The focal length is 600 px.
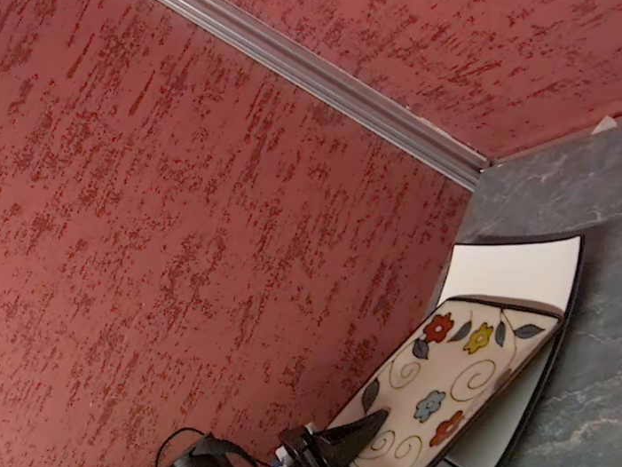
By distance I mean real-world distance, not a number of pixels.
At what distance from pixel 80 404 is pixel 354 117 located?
493 mm

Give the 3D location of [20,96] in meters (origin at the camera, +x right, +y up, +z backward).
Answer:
(-0.359, 0.158, -0.699)

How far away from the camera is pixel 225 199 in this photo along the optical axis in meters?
0.769

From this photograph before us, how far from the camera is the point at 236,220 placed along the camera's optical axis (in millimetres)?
771

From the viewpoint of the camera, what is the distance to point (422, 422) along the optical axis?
0.552 m

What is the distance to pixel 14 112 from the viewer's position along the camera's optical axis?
696 millimetres

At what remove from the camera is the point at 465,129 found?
2.648ft

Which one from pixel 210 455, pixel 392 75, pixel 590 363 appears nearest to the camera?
pixel 590 363

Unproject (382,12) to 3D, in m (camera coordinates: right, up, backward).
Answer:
(0.071, 0.218, -0.647)

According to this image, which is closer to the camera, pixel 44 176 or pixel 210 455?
pixel 210 455

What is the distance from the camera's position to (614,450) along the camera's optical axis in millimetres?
441

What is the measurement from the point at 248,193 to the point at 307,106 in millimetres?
139

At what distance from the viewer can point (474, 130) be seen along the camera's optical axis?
799 millimetres

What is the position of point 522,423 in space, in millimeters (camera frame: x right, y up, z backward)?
(167, -144, -510)

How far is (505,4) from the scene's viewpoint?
0.560 metres

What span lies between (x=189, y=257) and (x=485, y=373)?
380 mm

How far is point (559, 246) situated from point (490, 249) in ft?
0.349

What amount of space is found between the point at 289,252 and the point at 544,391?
35.9 cm

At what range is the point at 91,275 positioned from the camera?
0.709 metres

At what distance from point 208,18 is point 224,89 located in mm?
86

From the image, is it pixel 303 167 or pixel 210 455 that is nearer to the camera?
pixel 210 455

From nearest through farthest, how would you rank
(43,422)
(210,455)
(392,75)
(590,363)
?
1. (590,363)
2. (210,455)
3. (43,422)
4. (392,75)
